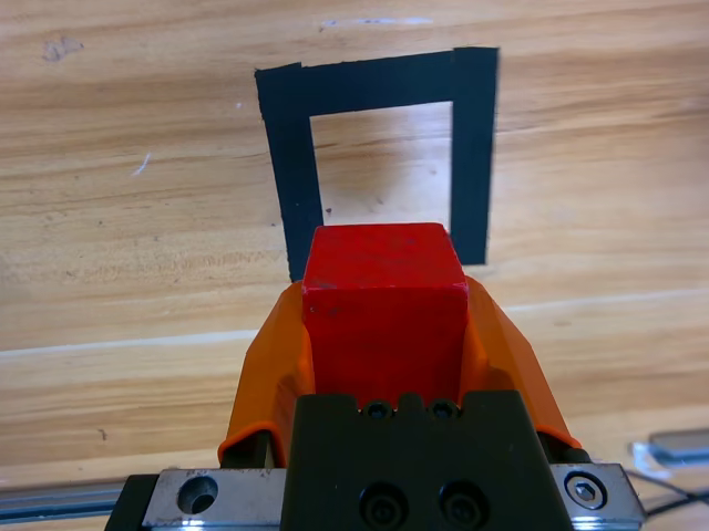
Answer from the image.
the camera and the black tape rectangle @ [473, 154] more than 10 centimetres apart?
yes

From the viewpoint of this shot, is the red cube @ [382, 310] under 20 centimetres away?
yes

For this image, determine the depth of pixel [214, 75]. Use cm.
I'd say 18.2 centimetres.

